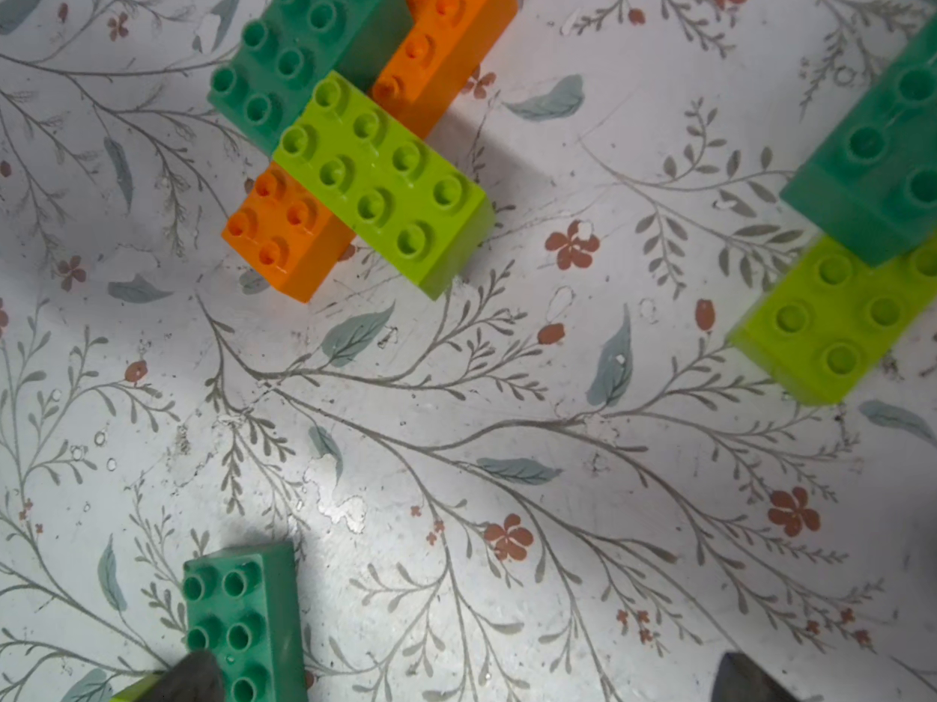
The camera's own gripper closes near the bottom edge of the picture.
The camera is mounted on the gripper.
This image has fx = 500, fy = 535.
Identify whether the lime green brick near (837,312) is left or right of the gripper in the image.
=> right
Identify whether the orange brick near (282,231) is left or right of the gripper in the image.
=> left
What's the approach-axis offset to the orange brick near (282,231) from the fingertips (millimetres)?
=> 119 millimetres
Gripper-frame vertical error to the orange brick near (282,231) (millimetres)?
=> 58 millimetres up
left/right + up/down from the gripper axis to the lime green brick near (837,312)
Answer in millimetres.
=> 100 millimetres to the right / 46 millimetres up
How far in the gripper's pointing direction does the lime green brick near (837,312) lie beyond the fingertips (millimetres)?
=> 72 millimetres
